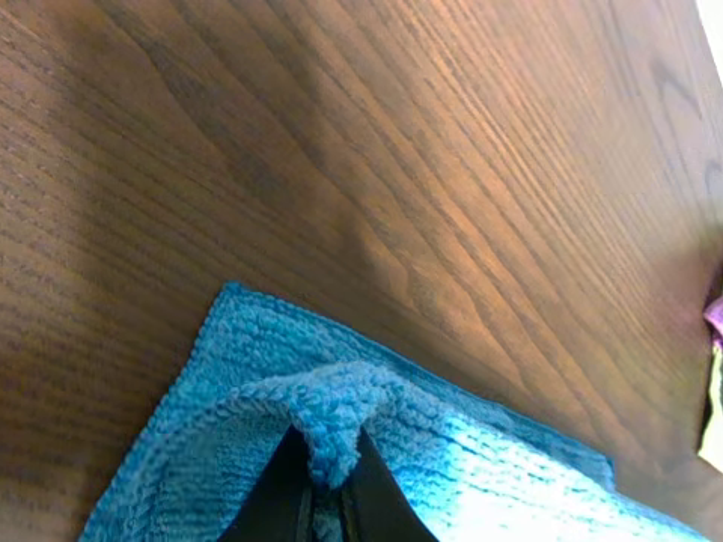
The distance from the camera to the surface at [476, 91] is 20.7 centimeters.
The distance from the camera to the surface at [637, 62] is 32.5 centimeters.
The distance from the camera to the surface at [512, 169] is 22.8 centimeters.
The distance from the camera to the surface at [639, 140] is 33.1 centimeters.
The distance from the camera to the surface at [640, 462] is 35.1 centimeters.
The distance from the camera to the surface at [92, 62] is 10.5 centimeters.
